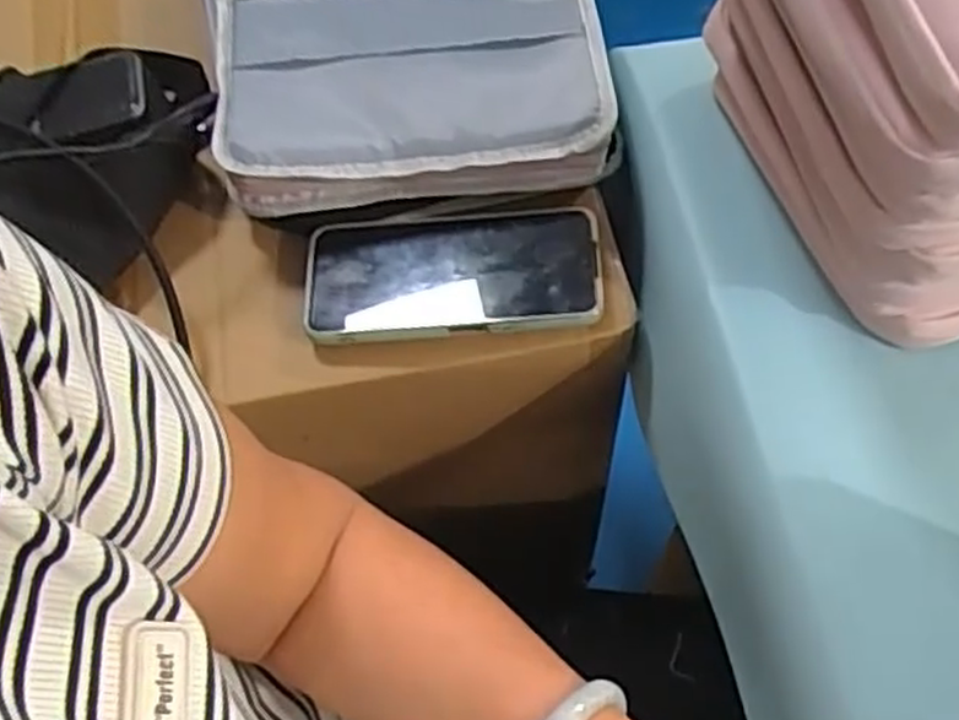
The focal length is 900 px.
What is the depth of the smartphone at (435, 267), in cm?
51.0
